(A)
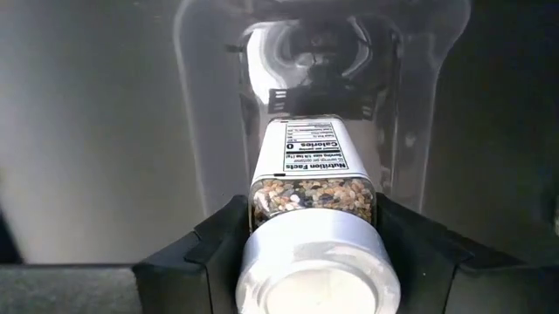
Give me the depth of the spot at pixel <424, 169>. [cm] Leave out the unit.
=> 24.7
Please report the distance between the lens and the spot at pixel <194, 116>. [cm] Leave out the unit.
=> 24.8
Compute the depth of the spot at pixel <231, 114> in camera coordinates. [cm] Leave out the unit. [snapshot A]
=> 24.4
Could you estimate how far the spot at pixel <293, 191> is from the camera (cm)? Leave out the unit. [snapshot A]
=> 8.6
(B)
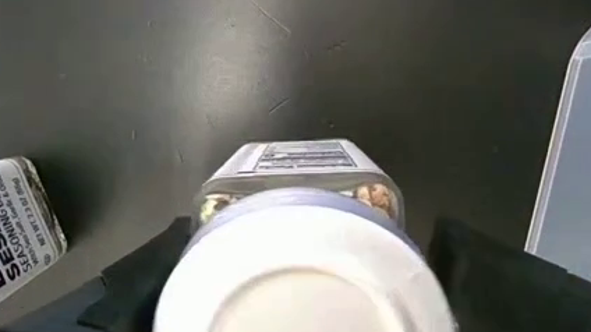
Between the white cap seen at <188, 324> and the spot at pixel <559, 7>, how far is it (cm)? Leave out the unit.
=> 17.0
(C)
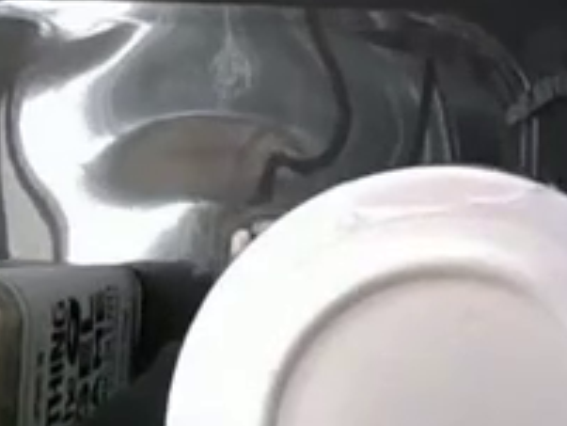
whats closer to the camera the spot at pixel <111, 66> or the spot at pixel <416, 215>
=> spot at pixel <416, 215>
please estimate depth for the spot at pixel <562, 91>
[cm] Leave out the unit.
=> 18.6
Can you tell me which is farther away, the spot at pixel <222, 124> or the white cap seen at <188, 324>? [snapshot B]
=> spot at pixel <222, 124>
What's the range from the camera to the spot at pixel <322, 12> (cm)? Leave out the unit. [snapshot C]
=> 18.9
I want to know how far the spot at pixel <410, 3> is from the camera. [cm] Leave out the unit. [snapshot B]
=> 16.5
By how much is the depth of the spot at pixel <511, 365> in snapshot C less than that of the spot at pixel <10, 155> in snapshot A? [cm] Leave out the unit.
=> 22.1
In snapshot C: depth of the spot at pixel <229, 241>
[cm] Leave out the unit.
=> 18.7
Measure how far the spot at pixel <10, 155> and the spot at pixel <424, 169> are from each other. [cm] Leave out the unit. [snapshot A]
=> 41.0
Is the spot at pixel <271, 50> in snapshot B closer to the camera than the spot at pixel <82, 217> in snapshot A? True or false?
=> true
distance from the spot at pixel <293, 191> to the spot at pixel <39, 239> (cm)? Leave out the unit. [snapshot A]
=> 37.7
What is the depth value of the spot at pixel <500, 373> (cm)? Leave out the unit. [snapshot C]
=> 7.0
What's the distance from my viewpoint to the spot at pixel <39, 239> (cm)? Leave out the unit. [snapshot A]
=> 32.3
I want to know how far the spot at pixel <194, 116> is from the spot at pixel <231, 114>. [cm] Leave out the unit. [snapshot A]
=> 3.3
